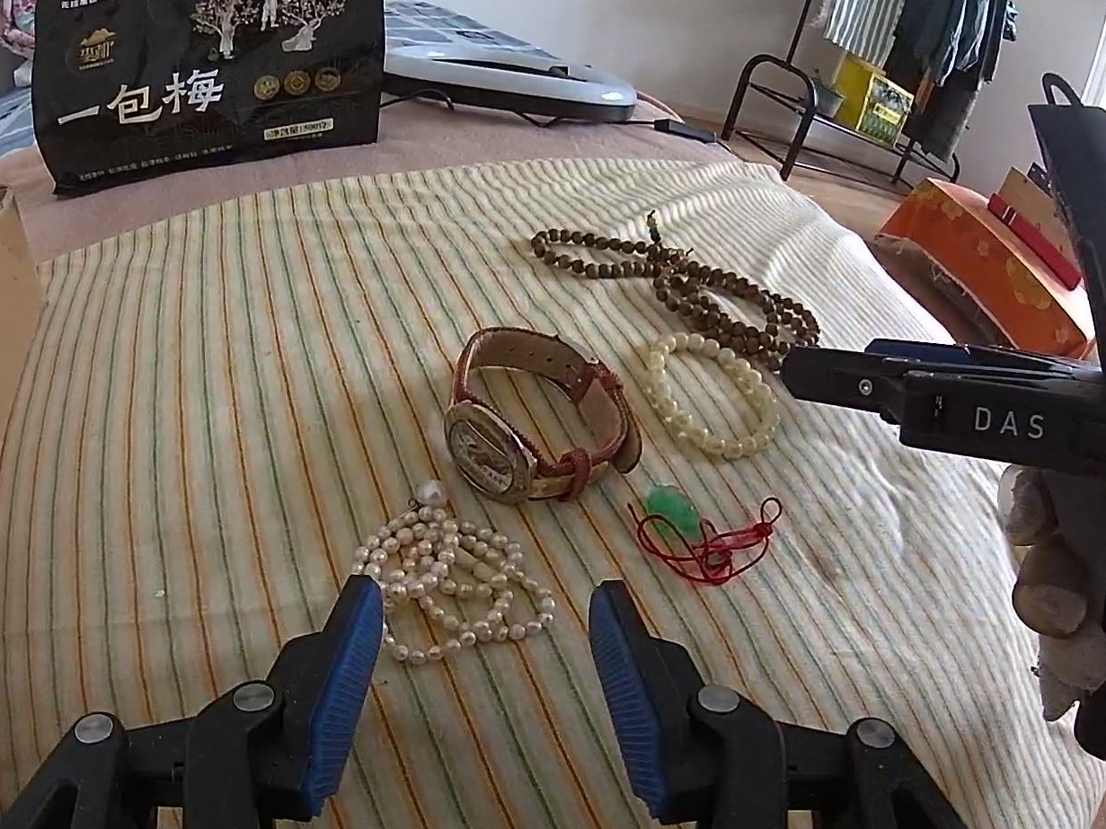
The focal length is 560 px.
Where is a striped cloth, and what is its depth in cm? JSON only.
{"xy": [232, 398], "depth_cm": 17.2}
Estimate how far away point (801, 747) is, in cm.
6.6
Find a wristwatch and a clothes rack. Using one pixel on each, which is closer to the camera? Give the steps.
Wristwatch: pixel (501, 463), depth ~ 15.5 cm
Clothes rack: pixel (805, 106), depth ~ 132.1 cm
Comparison: 15.5 < 132.1
Answer: wristwatch
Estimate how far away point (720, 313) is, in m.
0.234
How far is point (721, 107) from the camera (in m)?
1.742
